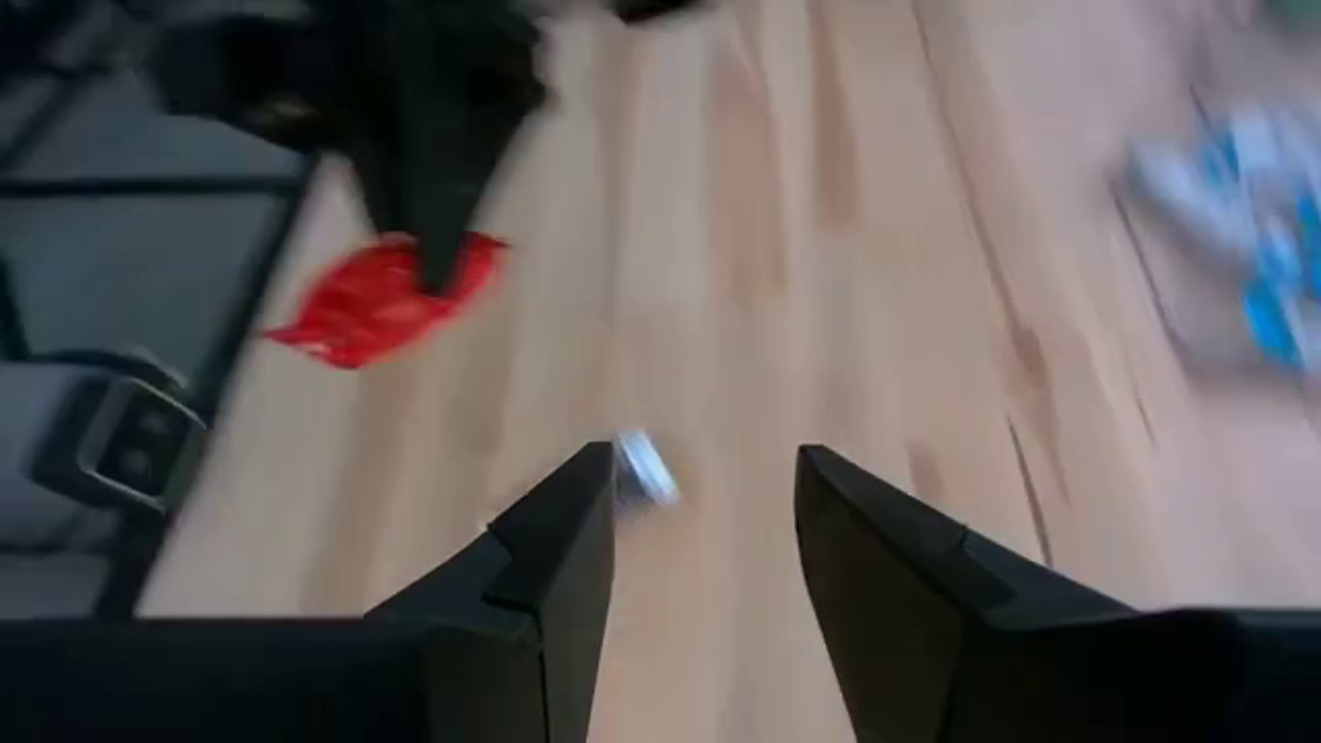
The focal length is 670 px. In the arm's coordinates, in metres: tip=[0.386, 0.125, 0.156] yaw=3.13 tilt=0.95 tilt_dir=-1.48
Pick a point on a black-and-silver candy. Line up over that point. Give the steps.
Black-and-silver candy: at (645, 465)
Going straight down, the gripper lands at: (748, 663)
Gap right in the picture: about -0.037 m
Gap up in the picture: about 0.076 m
Picture right, in the arm's axes = (cos(yaw), sin(yaw)) = (cos(3.13), sin(3.13)) = (-1.000, 0.012)
Picture up, in the arm's axes = (-sin(yaw), cos(yaw)) = (-0.012, -1.000)
Move = gap right * picture right + gap up * picture up = -0.037 * (-1.000, 0.012) + 0.076 * (-0.012, -1.000) = (0.036, -0.076) m
New position = tip + move = (0.386, 0.125) + (0.036, -0.076) = (0.422, 0.049) m
Distance to move = sqrt(0.036^2 + (-0.076)^2) = 0.084 m
Lined up before moving (within 0.02 m)? 0.084 >= 0.02, so no
